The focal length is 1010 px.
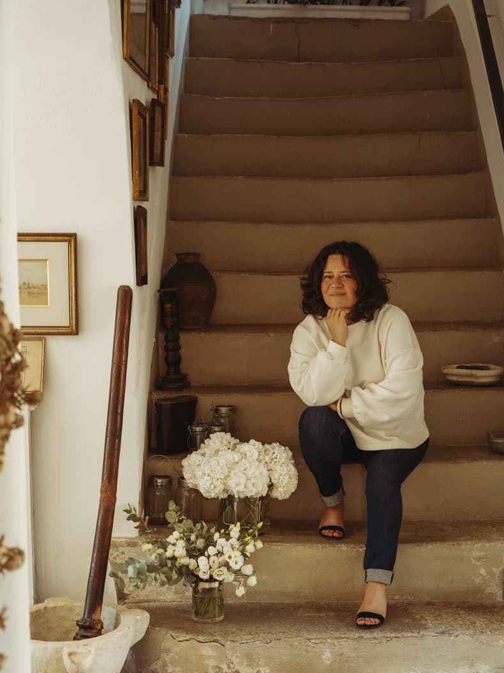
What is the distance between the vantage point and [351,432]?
3.46 meters

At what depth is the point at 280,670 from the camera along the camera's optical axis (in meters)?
3.12

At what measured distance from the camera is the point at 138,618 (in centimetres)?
312

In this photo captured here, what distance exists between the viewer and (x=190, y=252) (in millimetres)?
4245

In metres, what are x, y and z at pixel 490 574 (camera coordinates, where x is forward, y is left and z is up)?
(3.38, -0.80, -0.80)

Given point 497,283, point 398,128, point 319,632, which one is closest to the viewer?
point 319,632

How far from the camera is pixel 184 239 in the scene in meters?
4.44

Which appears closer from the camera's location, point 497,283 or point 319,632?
point 319,632

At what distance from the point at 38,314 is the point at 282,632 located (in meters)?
1.30

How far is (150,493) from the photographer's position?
3662mm

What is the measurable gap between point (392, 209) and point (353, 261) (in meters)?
1.24

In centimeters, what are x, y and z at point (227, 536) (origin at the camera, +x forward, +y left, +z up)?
(324, 8, -64)

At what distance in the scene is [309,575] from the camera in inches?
135

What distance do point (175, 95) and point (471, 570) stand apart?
8.96 feet

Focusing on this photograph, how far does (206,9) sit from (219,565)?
14.8ft

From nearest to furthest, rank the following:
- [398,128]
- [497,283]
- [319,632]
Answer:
[319,632] < [497,283] < [398,128]

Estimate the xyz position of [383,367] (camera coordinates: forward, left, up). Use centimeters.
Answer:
(343, -45, -11)

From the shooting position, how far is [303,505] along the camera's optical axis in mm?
3708

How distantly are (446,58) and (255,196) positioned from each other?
4.74 ft

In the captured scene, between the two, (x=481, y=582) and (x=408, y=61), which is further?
(x=408, y=61)

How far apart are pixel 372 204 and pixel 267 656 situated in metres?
2.21

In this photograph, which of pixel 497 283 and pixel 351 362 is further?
pixel 497 283

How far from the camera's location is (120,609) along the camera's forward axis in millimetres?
3267
